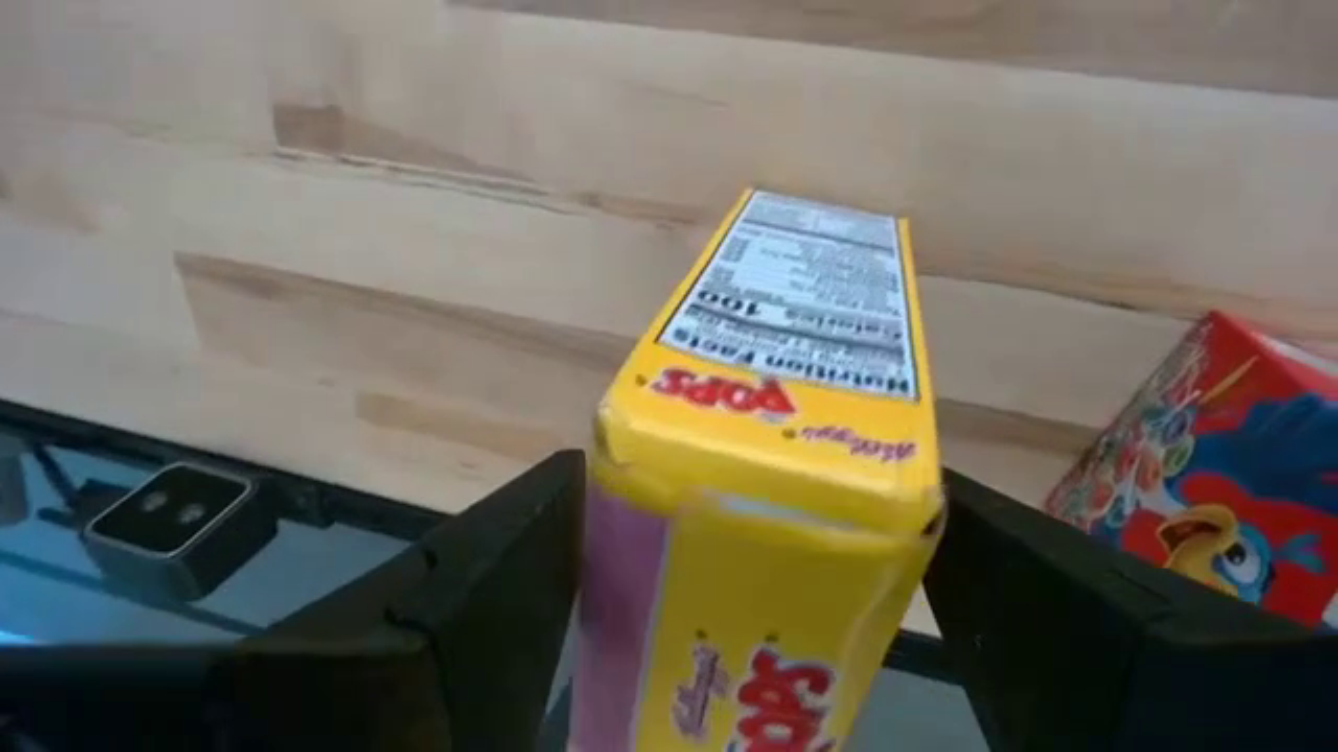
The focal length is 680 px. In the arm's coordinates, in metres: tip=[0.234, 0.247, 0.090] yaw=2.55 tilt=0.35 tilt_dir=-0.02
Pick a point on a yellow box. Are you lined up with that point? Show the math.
Yellow box: pixel (785, 491)
Spot straight below the gripper: (746, 492)
Error right in the image: about 0.008 m
Error up in the image: about 0.024 m
Image right, in the arm's axes = (cos(yaw), sin(yaw)) = (cos(2.55), sin(2.55)) = (-0.830, 0.558)
Image up, in the arm's axes = (-sin(yaw), cos(yaw)) = (-0.558, -0.830)
Move = error right * image right + error up * image up = 0.008 * (-0.830, 0.558) + 0.024 * (-0.558, -0.830) = (-0.020, -0.015) m
Goal = tip + move = (0.234, 0.247) + (-0.020, -0.015) = (0.214, 0.232) m
Length of the move = sqrt((-0.020)^2 + (-0.015)^2) = 0.025 m
Lined up (within 0.02 m)? 0.025 >= 0.02, so no
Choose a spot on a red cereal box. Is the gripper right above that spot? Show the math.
Red cereal box: pixel (1211, 491)
Spot straight below the gripper: (746, 492)
Error right in the image: about 0.091 m
Error up in the image: about -0.023 m
Image right, in the arm's axes = (cos(yaw), sin(yaw)) = (cos(2.55), sin(2.55)) = (-0.830, 0.558)
Image up, in the arm's axes = (-sin(yaw), cos(yaw)) = (-0.558, -0.830)
Move = error right * image right + error up * image up = 0.091 * (-0.830, 0.558) + (-0.023) * (-0.558, -0.830) = (-0.063, 0.070) m
Goal = tip + move = (0.234, 0.247) + (-0.063, 0.070) = (0.171, 0.317) m
Length of the move = sqrt((-0.063)^2 + 0.070^2) = 0.094 m
Lined up (within 0.02 m)? 0.094 >= 0.02, so no
